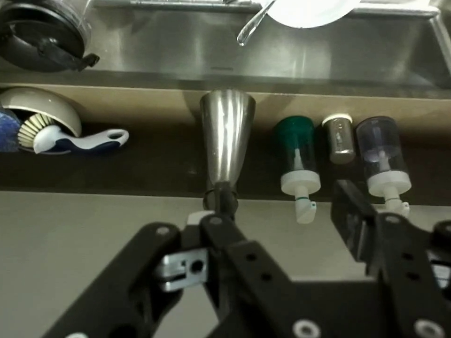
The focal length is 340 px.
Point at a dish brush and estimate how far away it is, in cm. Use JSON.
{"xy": [40, 120], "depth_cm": 51.5}
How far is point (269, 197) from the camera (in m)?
0.587
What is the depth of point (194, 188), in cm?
58.7
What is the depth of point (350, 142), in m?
0.523
